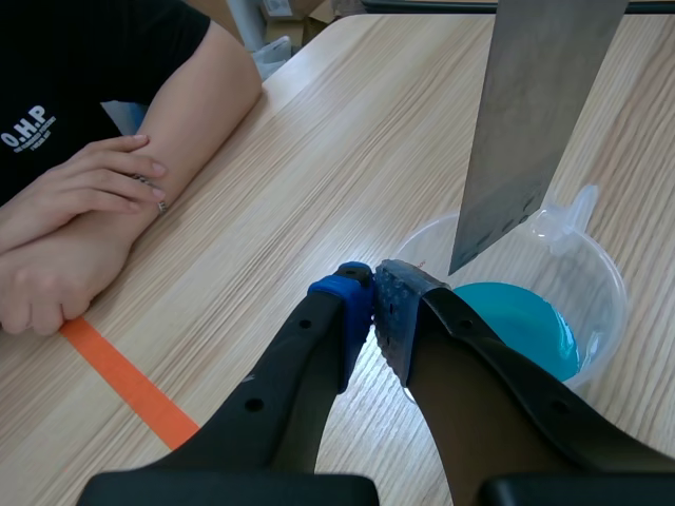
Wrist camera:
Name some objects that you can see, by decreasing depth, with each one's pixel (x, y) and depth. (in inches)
cardboard box: [301, 33]; 68.7 in
orange tape strip: [167, 420]; 10.5 in
clear plastic cup: [551, 255]; 10.4 in

